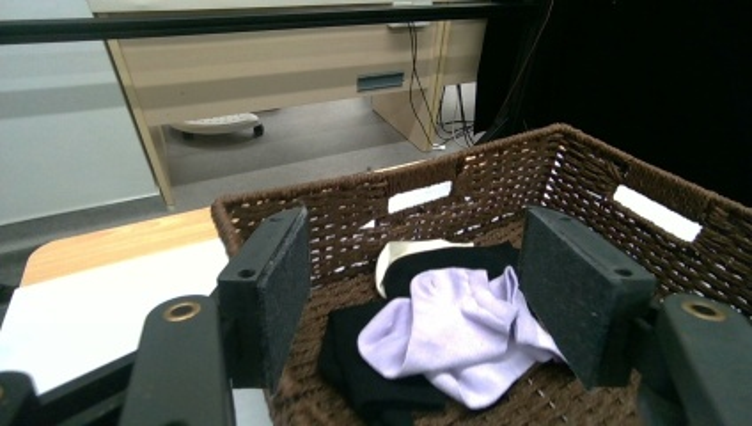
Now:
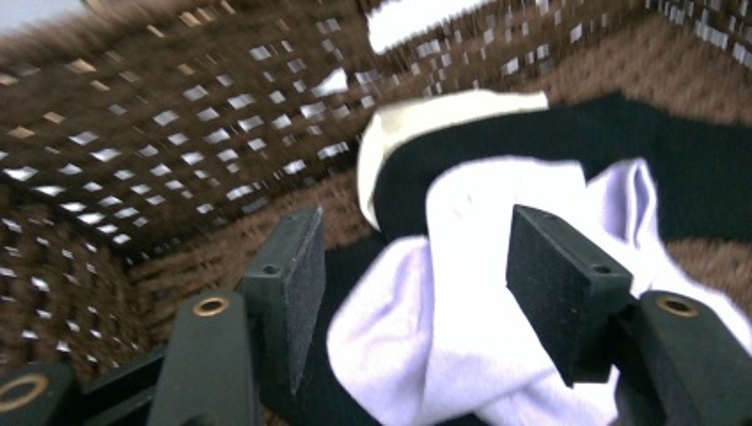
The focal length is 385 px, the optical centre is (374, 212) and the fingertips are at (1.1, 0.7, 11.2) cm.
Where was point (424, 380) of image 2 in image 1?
[405, 354]
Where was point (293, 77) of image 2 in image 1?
[353, 219]
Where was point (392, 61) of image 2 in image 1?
[397, 219]
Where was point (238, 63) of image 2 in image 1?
[333, 210]
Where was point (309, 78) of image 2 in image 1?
[359, 221]
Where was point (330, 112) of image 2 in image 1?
[365, 238]
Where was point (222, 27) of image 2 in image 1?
[334, 195]
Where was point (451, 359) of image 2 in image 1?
[418, 342]
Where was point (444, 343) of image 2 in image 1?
[416, 336]
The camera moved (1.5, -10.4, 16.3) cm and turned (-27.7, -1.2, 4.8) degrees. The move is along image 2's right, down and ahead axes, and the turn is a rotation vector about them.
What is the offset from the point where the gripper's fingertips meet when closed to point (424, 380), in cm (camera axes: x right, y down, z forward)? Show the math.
Match in image 1: (405, 354)
Lens distortion: small
With the camera's turn undone = (405, 354) rotated by (27.7, 1.2, -4.8) degrees = (415, 159)
Shift in y = 159 − 380 = -221 px
Pixels from centre = 159 − 212 = -53 px
Depth = (focal length × move down − pixels from centre × move ahead) ÷ shift = (385 × (-10.4) − (-53) × 16.3) ÷ (-221) = (-4004 − (-863.9)) ÷ (-221) = -3140.1 ÷ (-221) = 14.2 cm
Right of the camera = (x − centre x) × depth ÷ focal length = (424 − 374) × 14.2 ÷ 385 = 1.8 cm
Down from the camera = (y − centre y) × depth ÷ focal length = (380 − 212) × 14.2 ÷ 385 = 6.2 cm
Offset = (right, down, depth) − fingertips = (1.8, 6.2, 14.2) − (1.1, 0.7, 11.2) = (0.7, 5.5, 3.0) cm
If I closed now, would that point be between the fingertips? no
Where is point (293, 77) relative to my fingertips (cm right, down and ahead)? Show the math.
Match in image 1: (353, 219)
Lens distortion: small
With the camera's turn undone = (353, 219) rotated by (27.7, 1.2, -4.8) degrees = (351, 21)
Shift in x = 351 − 293 = 58 px
Pixels from centre = 351 − 374 = -23 px
Depth = (focal length × move right − pixels from centre × move ahead) ÷ shift = (385 × 1.5 − (-23) × 16.3) ÷ 58 = (577.5 − (-374.9)) ÷ 58 = 952.4 ÷ 58 = 16.4 cm
Right of the camera = (x − centre x) × depth ÷ focal length = (293 − 374) × 16.4 ÷ 385 = -3.5 cm
Down from the camera = (y − centre y) × depth ÷ focal length = (77 − 212) × 16.4 ÷ 385 = -5.8 cm
Offset = (right, down, depth) − fingertips = (-3.5, -5.8, 16.4) − (1.1, 0.7, 11.2) = (-4.6, -6.5, 5.2) cm
If I closed now, would that point be between the fingertips? no
